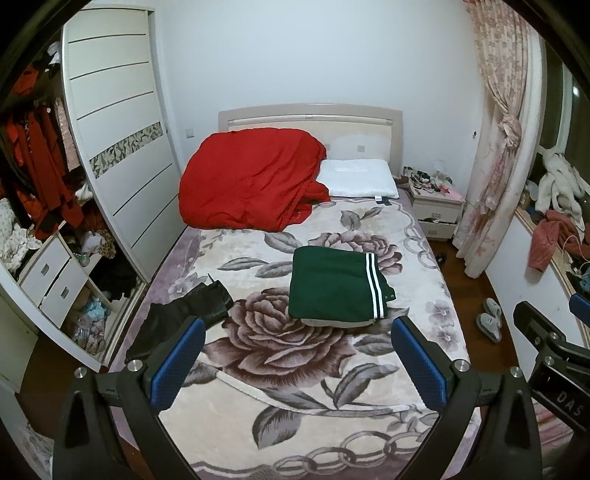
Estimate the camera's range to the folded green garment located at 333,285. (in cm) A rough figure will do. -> 66
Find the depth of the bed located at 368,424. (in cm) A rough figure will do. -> 46
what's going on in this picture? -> a robot's two grippers are reaching toward a bed with a floral cover and some clothes on it, in a bedroom with an open wardrobe and a curtained window.
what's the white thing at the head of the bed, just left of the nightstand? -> it's a white pillow.
